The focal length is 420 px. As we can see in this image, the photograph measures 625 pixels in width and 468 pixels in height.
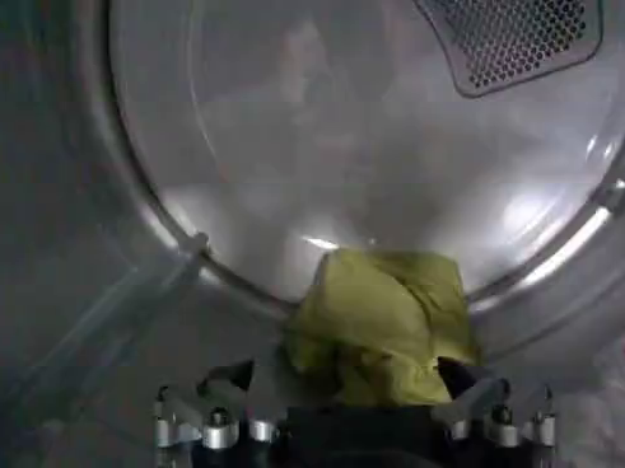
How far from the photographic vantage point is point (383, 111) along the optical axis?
1.262 ft

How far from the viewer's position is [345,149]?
0.403 metres

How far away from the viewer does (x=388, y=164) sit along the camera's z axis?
0.404 metres

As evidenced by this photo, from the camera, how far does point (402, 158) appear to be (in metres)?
0.400

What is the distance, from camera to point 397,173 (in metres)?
0.406

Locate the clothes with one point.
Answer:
[382, 324]

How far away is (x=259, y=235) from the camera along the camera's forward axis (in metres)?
0.423
